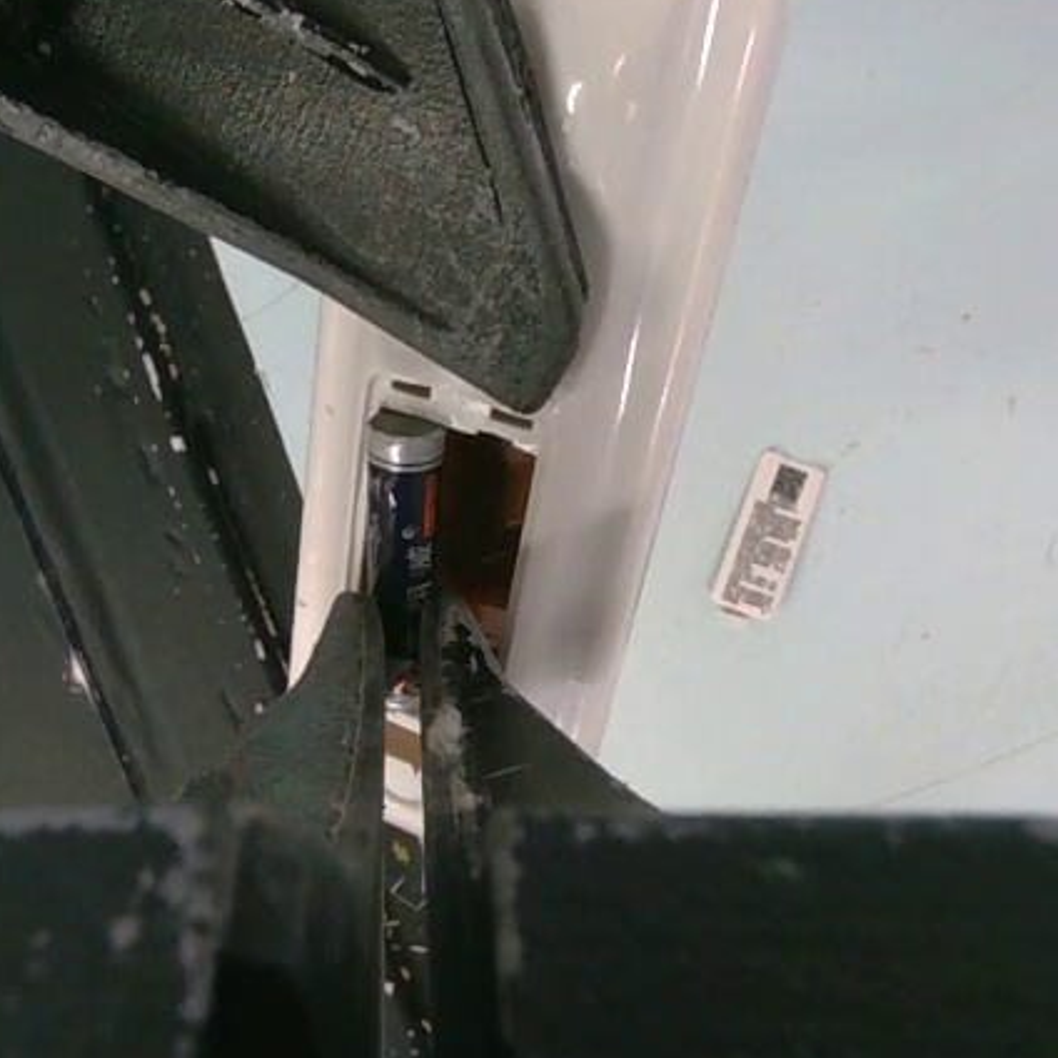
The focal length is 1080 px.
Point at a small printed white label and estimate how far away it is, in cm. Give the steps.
Location: (779, 502)
Edges: (739, 617), (795, 462)
Size in the image = √((795 - 739)² + (617 - 462)²) = 165 px
Actual size ≈ 5.7 cm
Depth = focal length × actual size / size in the image = 1080 × 5.7 / 165 = 37.3 cm
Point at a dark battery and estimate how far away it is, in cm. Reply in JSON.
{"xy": [405, 445], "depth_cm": 12.8}
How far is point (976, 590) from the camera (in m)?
0.379
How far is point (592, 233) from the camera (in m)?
0.115
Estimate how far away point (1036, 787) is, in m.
0.389
